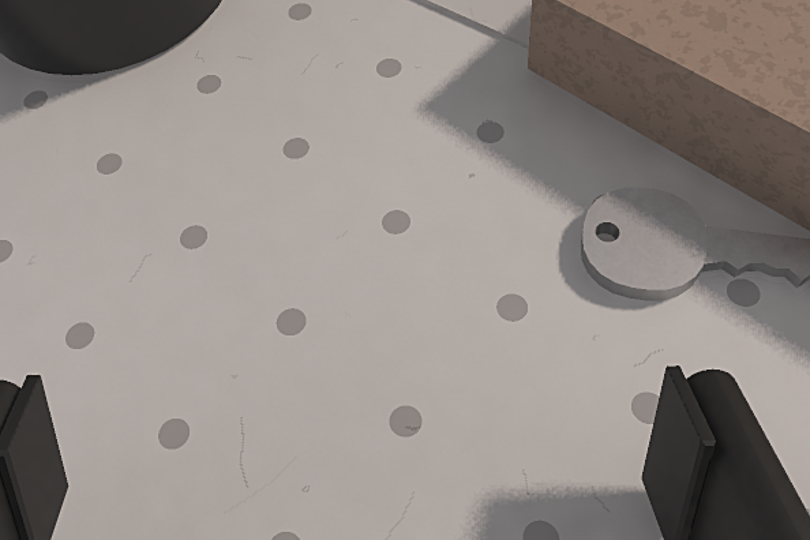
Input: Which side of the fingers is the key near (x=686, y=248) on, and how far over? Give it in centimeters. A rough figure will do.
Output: right 6cm
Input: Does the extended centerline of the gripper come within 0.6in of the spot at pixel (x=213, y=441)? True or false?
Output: false
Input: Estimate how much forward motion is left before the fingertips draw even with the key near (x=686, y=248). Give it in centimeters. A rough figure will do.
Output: 3cm
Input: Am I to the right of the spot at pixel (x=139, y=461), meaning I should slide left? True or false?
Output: true
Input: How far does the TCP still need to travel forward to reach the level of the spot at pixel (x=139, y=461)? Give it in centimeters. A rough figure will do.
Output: 1cm
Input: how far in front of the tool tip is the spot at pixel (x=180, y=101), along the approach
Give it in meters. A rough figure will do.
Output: 0.08m
